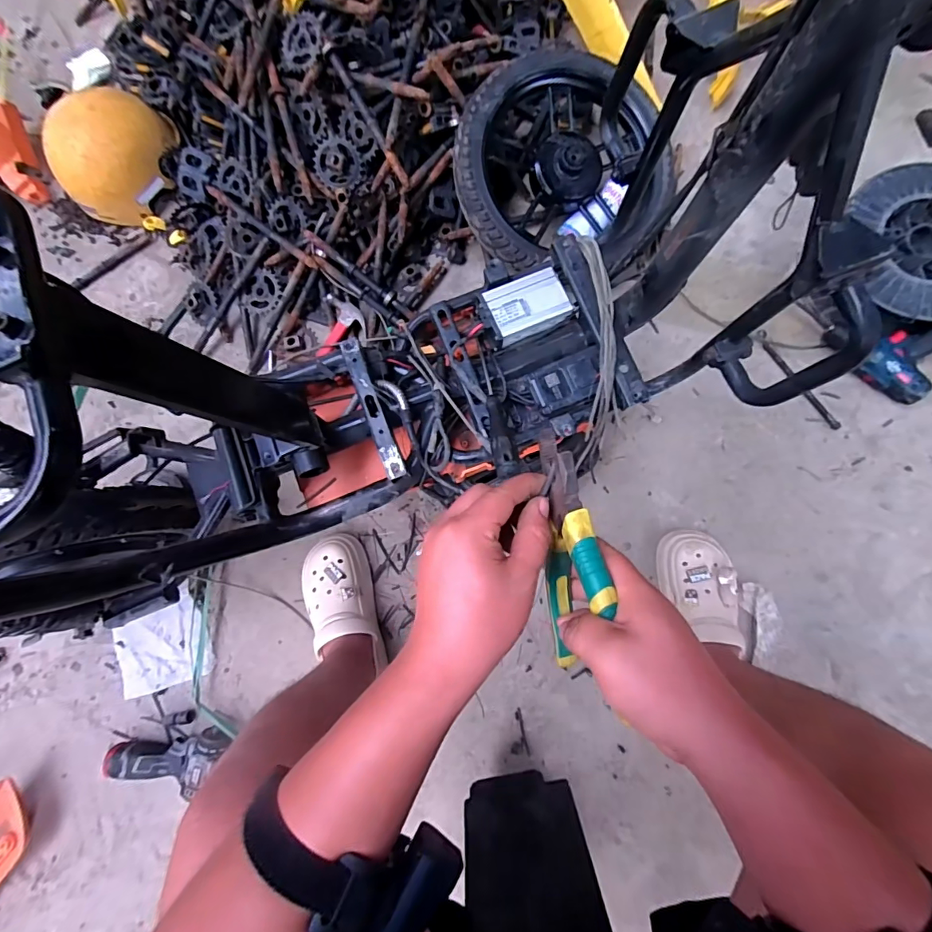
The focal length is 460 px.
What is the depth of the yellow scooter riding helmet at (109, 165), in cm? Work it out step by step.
Endpoints: (109, 86), (109, 224)
Real size ≈ 26.7 cm
Size in the image = 224 - 86 = 138 px
Depth = focal length · real size / size in the image = 460 · 26.7 / 138 = 89.0 cm
